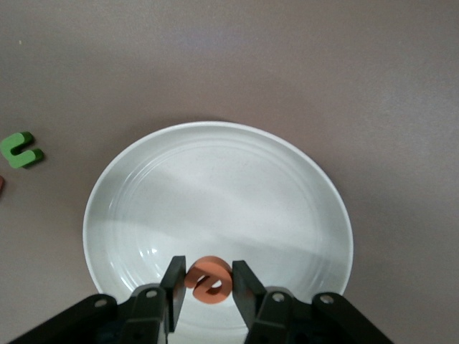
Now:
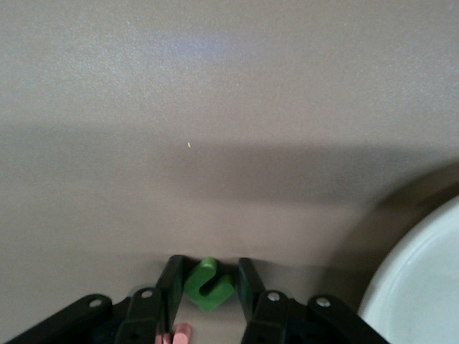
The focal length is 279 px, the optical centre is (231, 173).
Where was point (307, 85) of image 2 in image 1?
[107, 27]
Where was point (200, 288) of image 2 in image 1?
[10, 149]
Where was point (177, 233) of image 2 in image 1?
[3, 105]
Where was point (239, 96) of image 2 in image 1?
[60, 19]
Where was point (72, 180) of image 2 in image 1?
out of view
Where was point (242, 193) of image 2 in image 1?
[52, 91]
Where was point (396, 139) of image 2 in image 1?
[160, 86]
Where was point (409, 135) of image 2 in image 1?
[168, 86]
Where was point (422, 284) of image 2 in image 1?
[152, 189]
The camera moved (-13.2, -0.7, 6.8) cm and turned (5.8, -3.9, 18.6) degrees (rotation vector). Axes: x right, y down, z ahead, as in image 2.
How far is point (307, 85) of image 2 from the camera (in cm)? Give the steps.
In image 1: (107, 27)
Lens distortion: small
With the camera's turn undone = (107, 27) rotated by (-5.8, 3.9, -18.6) degrees = (100, 105)
Shift in x = 100 − 307 = -207 px
Pixels from centre = 100 − 231 = -131 px
Depth = (focal length × move right − pixels from centre × move ahead) ÷ shift = (279 × (-13.2) − (-131) × 6.8) ÷ (-207) = (-3682.8 − (-890.8)) ÷ (-207) = -2792 ÷ (-207) = 13.5 cm
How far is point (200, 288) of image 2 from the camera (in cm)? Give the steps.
In image 1: (10, 149)
Lens distortion: small
With the camera's turn undone = (10, 149) rotated by (-5.8, 3.9, -18.6) degrees = (45, 243)
Shift in x = 45 − 200 = -155 px
Pixels from centre = 45 − 231 = -186 px
Depth = (focal length × move right − pixels from centre × move ahead) ÷ shift = (279 × (-13.2) − (-186) × 6.8) ÷ (-155) = (-3682.8 − (-1264.8)) ÷ (-155) = -2418 ÷ (-155) = 15.6 cm
